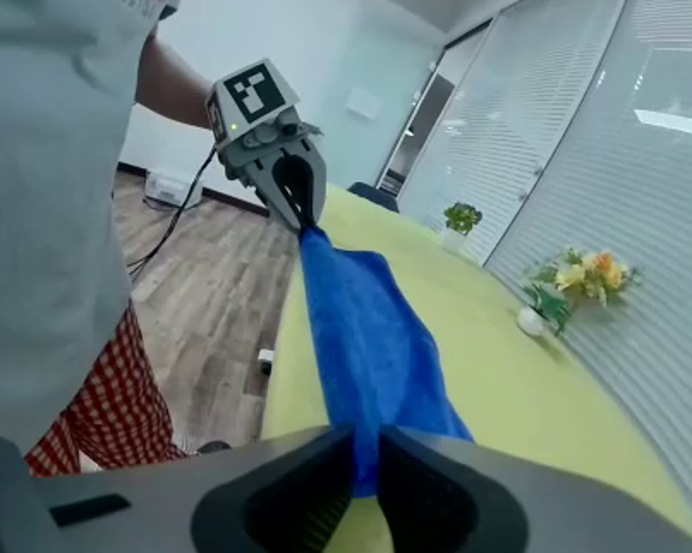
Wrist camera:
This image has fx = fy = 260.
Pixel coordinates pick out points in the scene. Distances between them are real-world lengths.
- distance between point <328, 179> and point <162, 186>: 147.6 cm.
- distance between point <579, 311> and point <442, 347>: 49.3 cm.
- distance between point <328, 330> and point <201, 215>: 232.8 cm.
- point <162, 186> distance to camera: 186.2 cm.
- point <442, 347> or point <328, 330> farther away: Point <442, 347>.
- point <328, 179> minus point <579, 311> depth: 201.5 cm.
- viewer distance to point <201, 215>: 206.6 cm.
